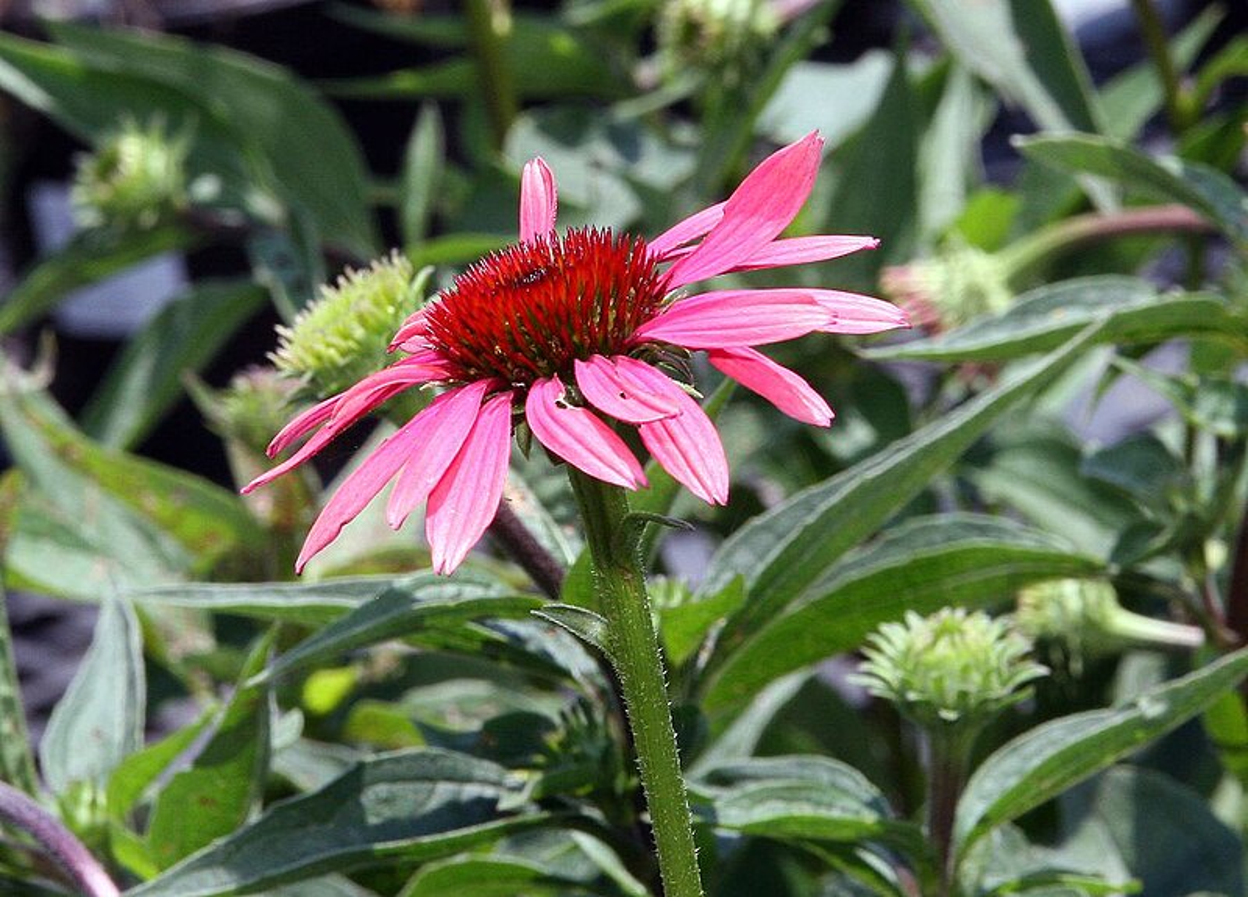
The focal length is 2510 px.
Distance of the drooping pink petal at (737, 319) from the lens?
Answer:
Close to 13.4 in.
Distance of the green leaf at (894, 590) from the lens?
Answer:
Close to 17.1 in.
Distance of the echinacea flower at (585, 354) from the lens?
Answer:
Close to 14.0 in.
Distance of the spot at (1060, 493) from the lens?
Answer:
Close to 22.2 in.
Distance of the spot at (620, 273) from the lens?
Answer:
Close to 14.4 in.
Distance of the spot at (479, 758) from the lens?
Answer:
Close to 16.6 in.
